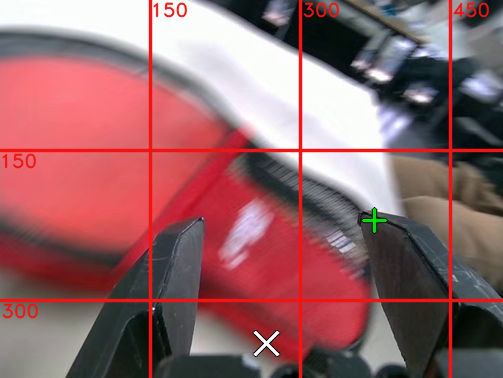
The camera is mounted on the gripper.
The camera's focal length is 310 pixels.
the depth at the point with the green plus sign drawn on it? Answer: approx. 3.9 inches
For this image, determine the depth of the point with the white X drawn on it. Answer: approx. 6.1 inches
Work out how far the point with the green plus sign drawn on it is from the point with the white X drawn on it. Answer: approx. 3.7 inches
